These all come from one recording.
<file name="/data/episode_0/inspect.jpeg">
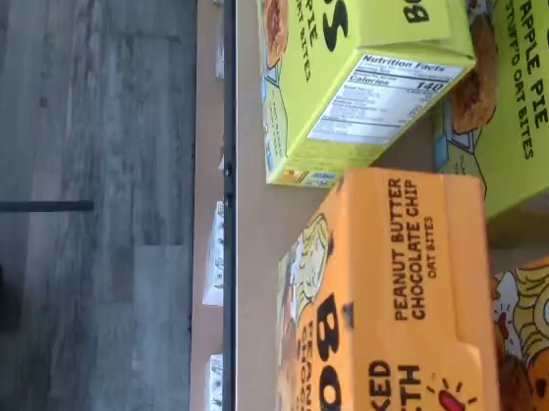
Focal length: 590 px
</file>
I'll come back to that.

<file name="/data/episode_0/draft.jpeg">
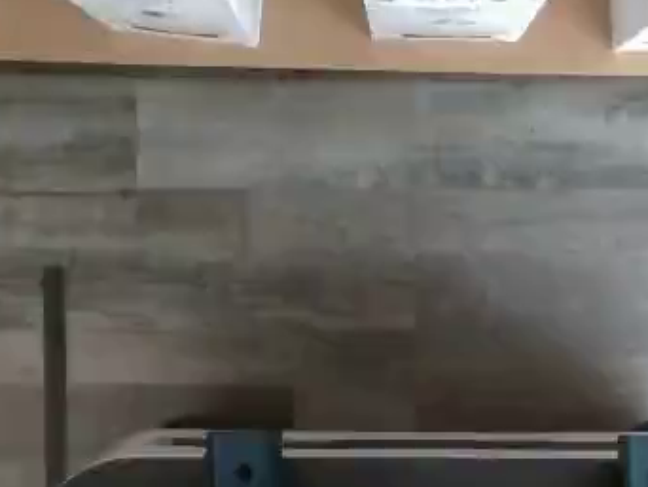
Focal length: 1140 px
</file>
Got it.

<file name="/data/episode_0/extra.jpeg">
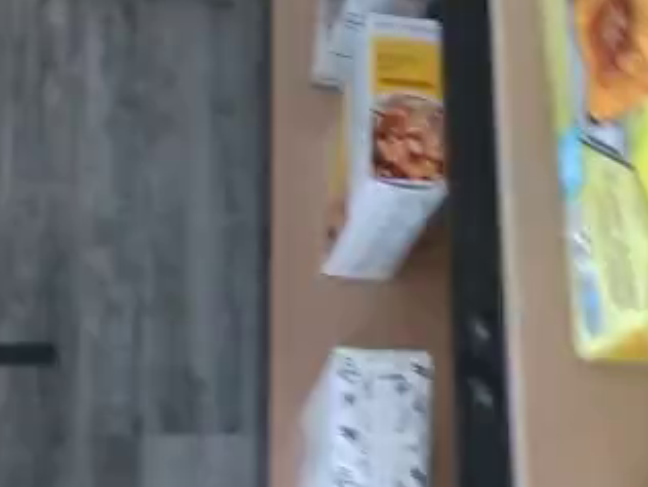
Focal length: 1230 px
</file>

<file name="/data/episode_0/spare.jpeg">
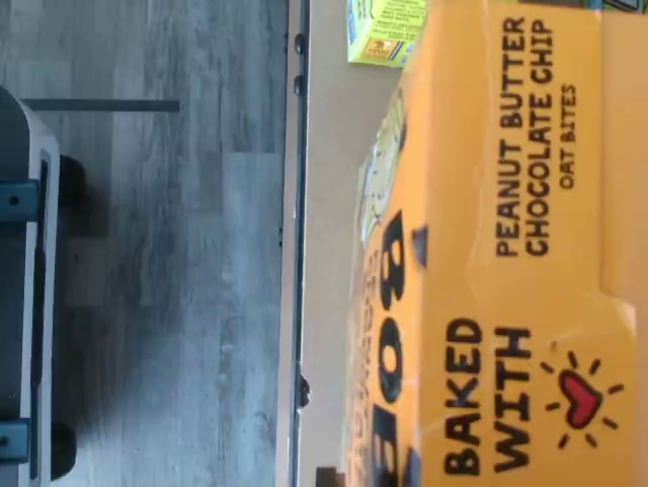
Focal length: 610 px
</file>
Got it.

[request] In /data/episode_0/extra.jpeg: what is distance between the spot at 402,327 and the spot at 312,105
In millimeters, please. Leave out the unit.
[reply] 216
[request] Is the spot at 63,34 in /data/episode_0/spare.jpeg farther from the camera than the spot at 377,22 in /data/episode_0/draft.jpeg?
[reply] Yep.
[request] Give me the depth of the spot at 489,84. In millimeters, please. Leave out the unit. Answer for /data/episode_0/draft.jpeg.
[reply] 1002
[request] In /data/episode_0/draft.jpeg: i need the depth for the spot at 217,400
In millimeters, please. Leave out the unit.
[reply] 1021
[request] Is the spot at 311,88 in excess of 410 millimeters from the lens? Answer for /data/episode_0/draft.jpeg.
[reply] Yep.
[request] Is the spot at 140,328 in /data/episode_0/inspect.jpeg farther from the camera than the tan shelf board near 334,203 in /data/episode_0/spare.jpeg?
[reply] Yep.
